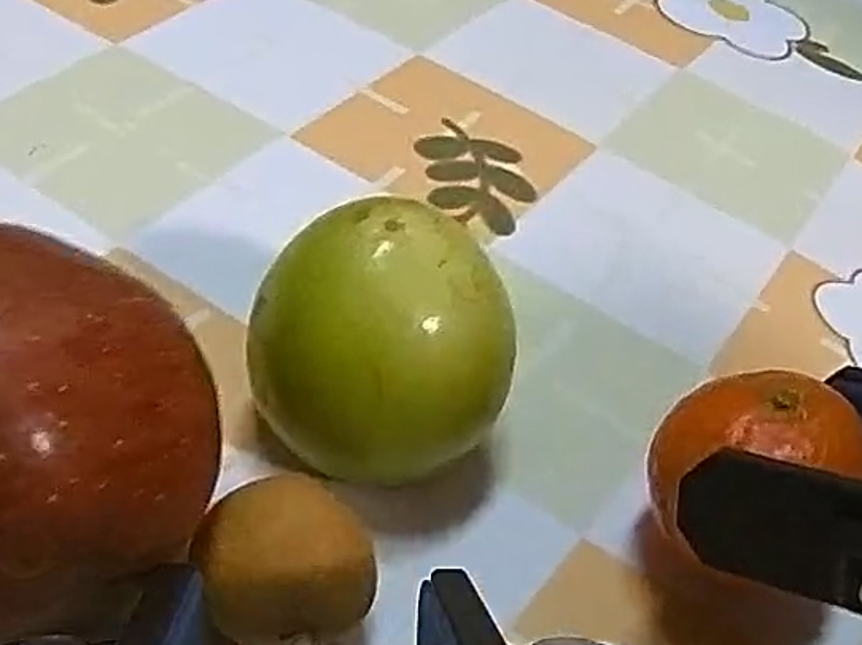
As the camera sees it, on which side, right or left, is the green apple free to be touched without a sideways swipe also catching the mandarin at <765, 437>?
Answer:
left
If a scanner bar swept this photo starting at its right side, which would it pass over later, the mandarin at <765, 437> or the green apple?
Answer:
the green apple
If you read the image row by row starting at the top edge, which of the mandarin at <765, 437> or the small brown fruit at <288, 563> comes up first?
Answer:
the mandarin
